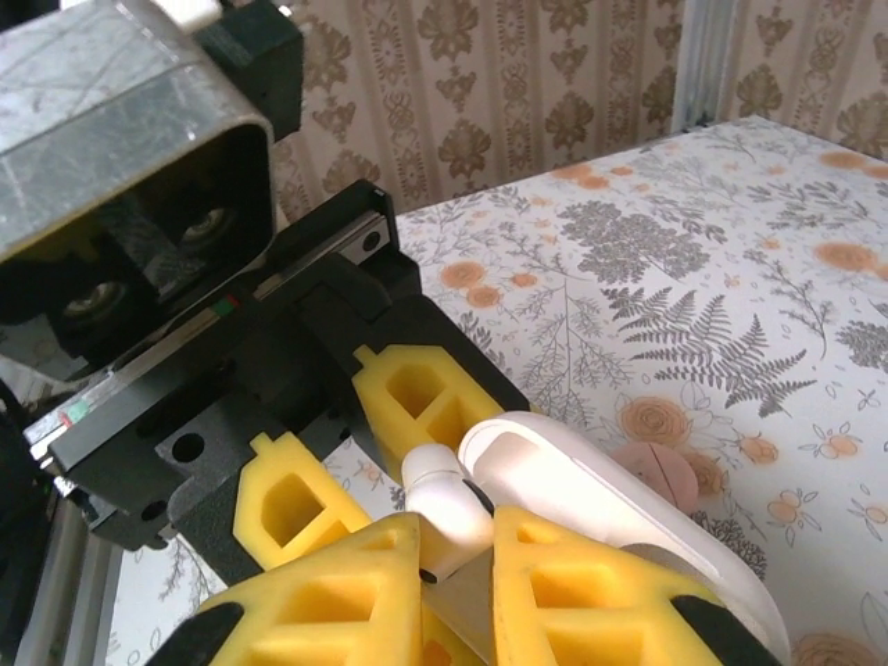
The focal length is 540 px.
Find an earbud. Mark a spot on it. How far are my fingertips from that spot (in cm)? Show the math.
Where the fingertips would meet: pixel (454, 539), depth ≈ 9.3 cm
Earbud: pixel (454, 507), depth ≈ 8.9 cm
Forward = object depth - fingertip depth = 8.9 - 9.3 = -0.4 cm
Right of the fingertips ≈ 0.0 cm
Down from the fingertips ≈ -0.7 cm
Straight-line distance = sqrt(forward^2 + right^2 + down^2) = sqrt((-0.4)^2 + 0.0^2 + (-0.7)^2) = 0.8 cm
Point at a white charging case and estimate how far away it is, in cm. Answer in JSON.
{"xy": [534, 465], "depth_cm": 9.4}
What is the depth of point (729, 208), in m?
0.50
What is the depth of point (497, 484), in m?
0.10
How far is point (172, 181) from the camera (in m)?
0.06
